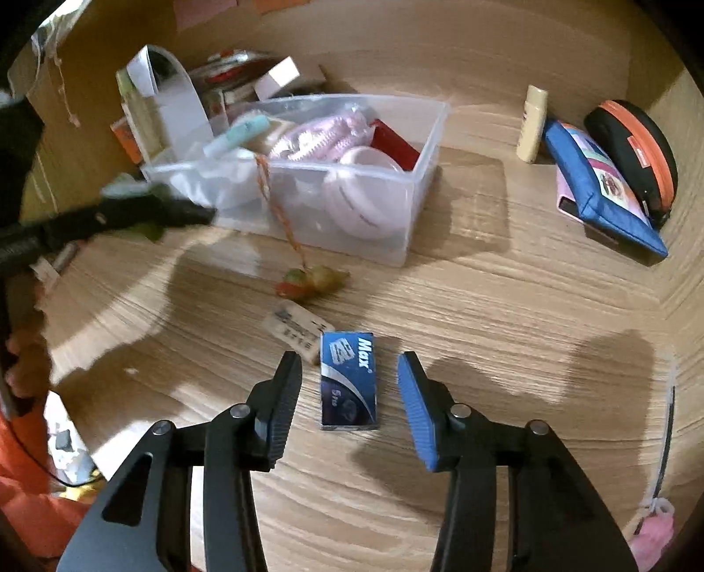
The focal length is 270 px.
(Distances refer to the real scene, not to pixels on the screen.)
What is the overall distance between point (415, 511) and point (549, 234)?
229mm

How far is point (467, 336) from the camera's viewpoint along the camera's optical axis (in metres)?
0.144

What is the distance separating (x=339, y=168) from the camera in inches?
5.05

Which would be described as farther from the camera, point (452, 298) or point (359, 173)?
point (452, 298)

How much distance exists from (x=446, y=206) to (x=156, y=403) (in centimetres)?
26.8

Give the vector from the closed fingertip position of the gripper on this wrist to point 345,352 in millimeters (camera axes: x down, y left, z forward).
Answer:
(-7, 2, 0)

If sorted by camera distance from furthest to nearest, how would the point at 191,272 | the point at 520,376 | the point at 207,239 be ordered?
the point at 207,239 > the point at 191,272 > the point at 520,376

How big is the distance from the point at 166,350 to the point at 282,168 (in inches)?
5.72

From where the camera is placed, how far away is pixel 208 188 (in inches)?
7.37

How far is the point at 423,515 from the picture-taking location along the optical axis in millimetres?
91

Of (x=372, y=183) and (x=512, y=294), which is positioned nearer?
(x=372, y=183)

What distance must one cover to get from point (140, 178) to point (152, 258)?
0.273 metres

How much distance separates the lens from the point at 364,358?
12.9cm

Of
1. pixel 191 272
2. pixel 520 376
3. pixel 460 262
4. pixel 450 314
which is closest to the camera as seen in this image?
pixel 520 376

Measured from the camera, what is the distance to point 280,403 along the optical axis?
8.1 centimetres

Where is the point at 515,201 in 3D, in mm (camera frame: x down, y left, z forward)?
(-87, -160, 214)

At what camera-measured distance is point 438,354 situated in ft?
0.461

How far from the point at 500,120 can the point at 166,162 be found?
40.4cm

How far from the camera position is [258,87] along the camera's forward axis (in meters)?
0.272

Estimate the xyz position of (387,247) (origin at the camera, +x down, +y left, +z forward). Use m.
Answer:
(-0.028, -0.025, 0.169)

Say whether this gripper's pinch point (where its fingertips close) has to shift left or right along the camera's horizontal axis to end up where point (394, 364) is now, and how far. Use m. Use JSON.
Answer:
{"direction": "right", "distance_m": 0.023}

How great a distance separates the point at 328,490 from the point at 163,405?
0.116 metres

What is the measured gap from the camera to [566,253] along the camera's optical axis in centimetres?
17.1

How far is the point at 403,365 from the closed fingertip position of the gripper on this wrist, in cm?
3.0

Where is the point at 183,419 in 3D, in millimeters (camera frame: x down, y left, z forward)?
(77, 100, 129)

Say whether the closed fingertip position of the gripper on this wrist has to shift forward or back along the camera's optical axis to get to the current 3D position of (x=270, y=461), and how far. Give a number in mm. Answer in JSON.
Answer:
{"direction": "back", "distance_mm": 66}

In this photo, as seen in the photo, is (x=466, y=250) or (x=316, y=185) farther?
(x=466, y=250)
